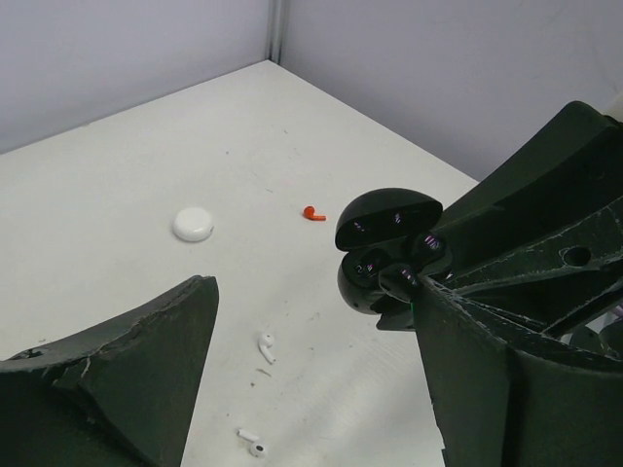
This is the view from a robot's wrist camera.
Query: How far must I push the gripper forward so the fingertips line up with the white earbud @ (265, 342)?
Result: around 8.8cm
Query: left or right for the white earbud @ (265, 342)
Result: left
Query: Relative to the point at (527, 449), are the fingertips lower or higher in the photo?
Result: higher
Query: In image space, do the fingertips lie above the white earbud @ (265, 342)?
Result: yes
